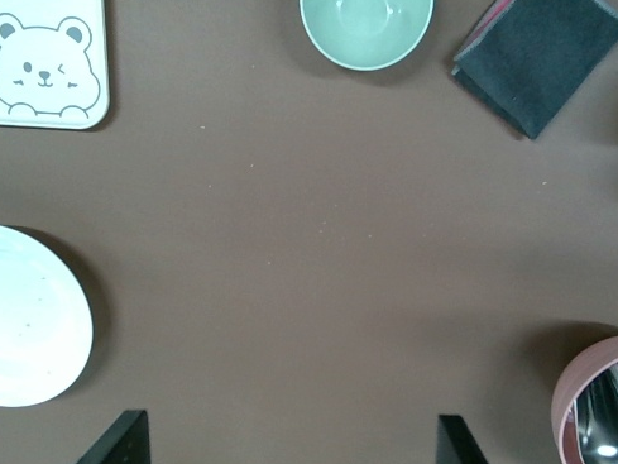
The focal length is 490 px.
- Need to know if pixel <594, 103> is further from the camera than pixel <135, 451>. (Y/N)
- Y
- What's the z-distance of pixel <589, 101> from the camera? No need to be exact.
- 50 cm
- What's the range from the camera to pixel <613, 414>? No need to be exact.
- 51 cm
